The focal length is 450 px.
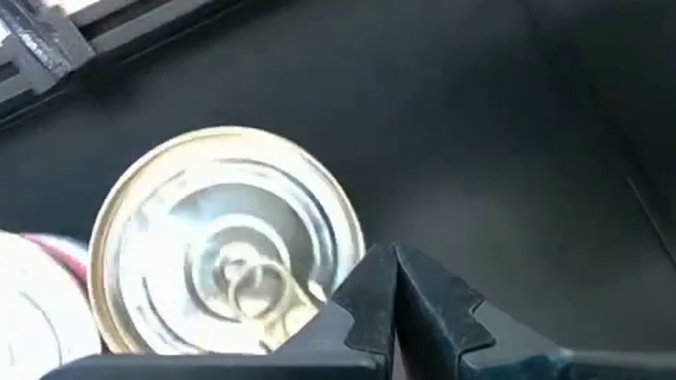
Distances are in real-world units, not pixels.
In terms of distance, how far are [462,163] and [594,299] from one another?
81mm

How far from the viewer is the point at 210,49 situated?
0.190 meters

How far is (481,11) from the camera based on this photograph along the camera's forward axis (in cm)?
19.5

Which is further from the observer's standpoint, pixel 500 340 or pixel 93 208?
pixel 93 208

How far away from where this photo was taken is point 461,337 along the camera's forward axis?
0.062 meters

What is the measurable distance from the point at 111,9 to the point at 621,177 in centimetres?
22.2

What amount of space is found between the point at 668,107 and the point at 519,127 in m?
0.070

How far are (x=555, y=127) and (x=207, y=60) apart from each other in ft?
0.498

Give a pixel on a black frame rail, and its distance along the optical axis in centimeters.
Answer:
[34, 28], 16.9 centimeters

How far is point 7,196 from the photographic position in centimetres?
18.5

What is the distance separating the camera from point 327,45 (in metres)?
0.193

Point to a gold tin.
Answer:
[235,259]

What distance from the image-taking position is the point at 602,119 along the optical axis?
0.193 m

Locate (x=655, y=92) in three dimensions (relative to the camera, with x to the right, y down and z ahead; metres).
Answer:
(0.142, -0.044, 0.194)

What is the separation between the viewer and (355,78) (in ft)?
0.631

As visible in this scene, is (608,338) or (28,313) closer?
(28,313)

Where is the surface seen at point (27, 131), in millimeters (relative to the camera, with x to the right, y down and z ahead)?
(-127, -24, 187)

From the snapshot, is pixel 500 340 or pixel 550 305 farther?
pixel 550 305

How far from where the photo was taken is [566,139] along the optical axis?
0.630ft
